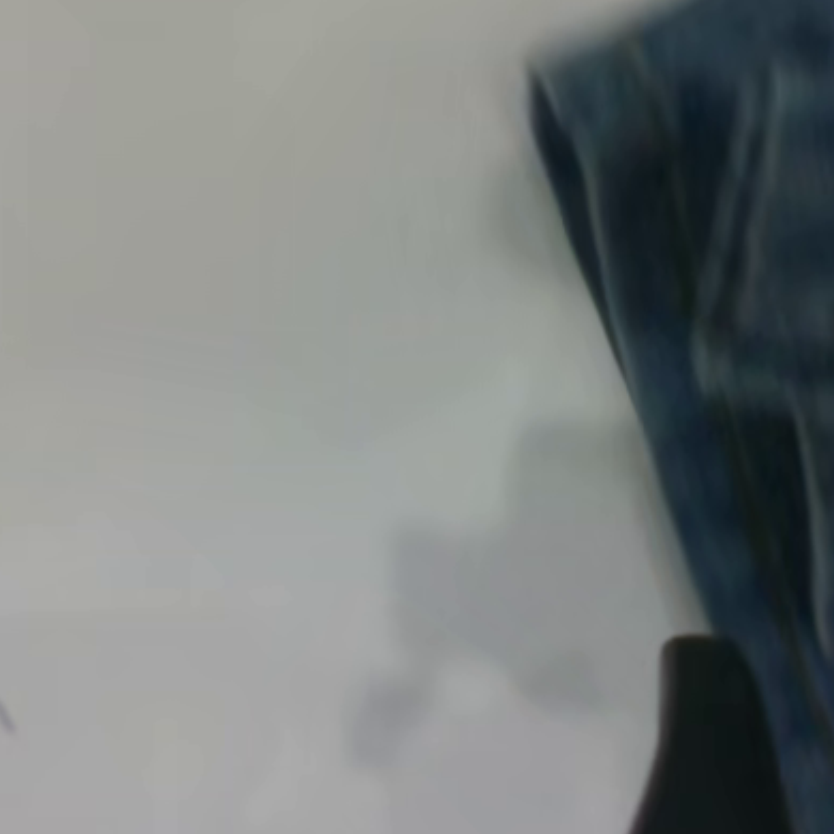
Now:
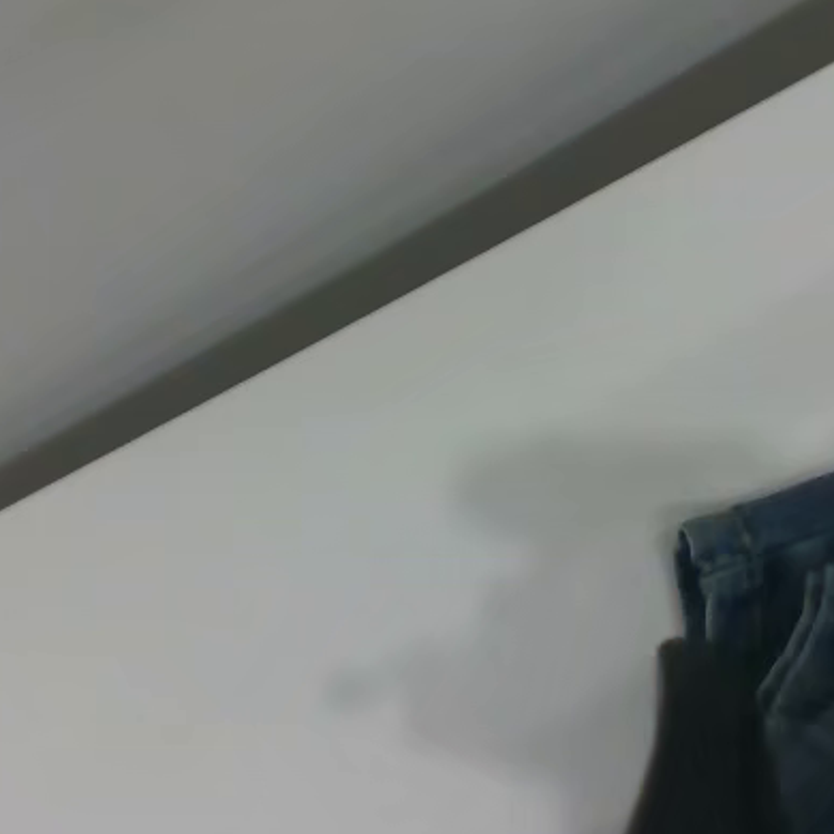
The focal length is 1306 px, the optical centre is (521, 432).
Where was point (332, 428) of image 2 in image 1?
out of view
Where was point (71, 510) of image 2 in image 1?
out of view
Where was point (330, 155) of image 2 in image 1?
out of view
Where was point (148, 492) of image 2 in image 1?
out of view
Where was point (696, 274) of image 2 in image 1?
out of view
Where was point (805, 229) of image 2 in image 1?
out of view
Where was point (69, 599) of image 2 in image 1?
out of view
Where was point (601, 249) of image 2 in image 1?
out of view
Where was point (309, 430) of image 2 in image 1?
out of view
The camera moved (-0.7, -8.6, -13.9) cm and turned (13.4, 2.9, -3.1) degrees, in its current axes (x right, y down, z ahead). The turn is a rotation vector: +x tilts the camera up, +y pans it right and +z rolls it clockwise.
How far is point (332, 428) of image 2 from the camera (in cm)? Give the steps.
Same point in image 1: out of view, so can't triangulate
Depth ≈ 37.6 cm
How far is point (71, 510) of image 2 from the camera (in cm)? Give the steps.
Same point in image 1: out of view, so can't triangulate
Depth ≈ 38.4 cm
